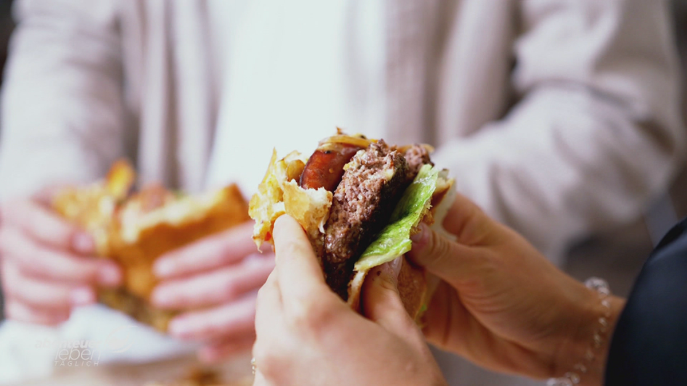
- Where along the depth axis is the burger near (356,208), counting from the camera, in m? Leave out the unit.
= 0.270
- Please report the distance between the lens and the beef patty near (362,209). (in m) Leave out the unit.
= 0.269
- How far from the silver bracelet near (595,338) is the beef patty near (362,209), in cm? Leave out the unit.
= 19.1
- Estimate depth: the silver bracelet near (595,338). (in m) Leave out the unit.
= 0.367
